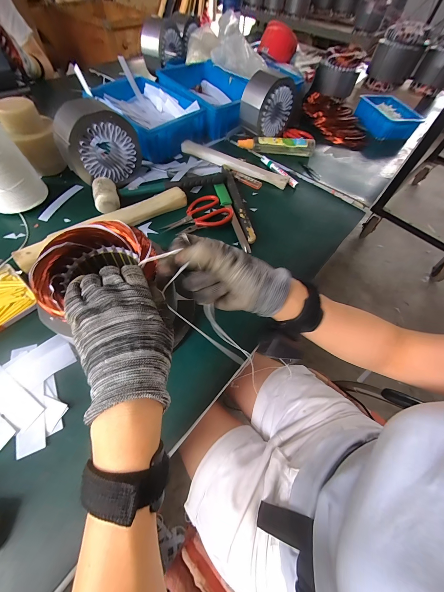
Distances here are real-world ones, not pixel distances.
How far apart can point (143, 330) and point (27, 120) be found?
587mm

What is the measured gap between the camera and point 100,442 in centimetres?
15.7

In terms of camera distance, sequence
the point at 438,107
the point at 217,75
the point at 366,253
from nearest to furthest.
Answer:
the point at 217,75 < the point at 438,107 < the point at 366,253

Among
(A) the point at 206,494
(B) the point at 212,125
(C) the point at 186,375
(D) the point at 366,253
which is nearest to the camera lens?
(C) the point at 186,375

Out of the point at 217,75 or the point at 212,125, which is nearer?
the point at 212,125

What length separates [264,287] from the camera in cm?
24.7

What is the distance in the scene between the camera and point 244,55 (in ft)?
2.135

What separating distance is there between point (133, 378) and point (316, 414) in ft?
1.343

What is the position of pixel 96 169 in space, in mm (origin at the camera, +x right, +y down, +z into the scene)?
(-262, -264, 471)

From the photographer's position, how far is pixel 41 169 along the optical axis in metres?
0.514

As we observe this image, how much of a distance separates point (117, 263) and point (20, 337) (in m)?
0.193

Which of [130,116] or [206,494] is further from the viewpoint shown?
[130,116]

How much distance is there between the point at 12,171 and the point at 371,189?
81.2 centimetres

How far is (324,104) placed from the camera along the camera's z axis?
0.776 m

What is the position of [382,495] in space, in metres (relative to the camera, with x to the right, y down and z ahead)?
(0.138, 0.171, 0.193)

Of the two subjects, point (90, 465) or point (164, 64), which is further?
point (164, 64)

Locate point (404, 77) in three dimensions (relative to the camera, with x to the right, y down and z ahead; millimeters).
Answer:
(923, -1107, 1142)

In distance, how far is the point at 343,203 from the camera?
56.3 cm

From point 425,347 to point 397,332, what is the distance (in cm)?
3.4

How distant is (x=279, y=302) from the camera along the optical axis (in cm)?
25.6

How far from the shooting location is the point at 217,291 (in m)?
0.249

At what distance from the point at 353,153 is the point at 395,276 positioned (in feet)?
3.412

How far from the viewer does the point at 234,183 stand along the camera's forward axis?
54.9 centimetres
